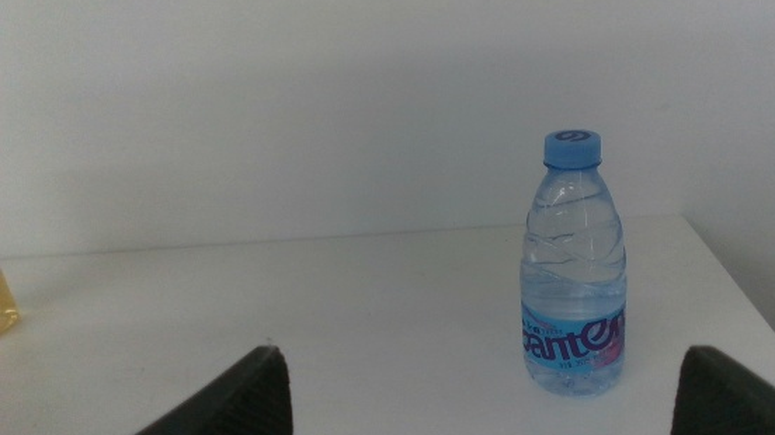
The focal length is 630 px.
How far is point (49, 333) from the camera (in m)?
0.513
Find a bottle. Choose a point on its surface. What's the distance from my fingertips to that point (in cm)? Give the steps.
Where the fingertips would meet: at (484, 395), depth: about 11.9 cm
Bottle: at (576, 258), depth: about 36.8 cm
Ahead = object depth - fingertip depth = 36.8 - 11.9 = 24.9 cm
Right of the fingertips: about 6.7 cm
Down from the fingertips: about -1.3 cm
Total distance = sqrt(ahead^2 + right^2 + down^2) = sqrt(24.9^2 + 6.7^2 + (-1.3)^2) = 25.8 cm
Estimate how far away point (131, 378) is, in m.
0.454
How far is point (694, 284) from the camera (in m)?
0.534
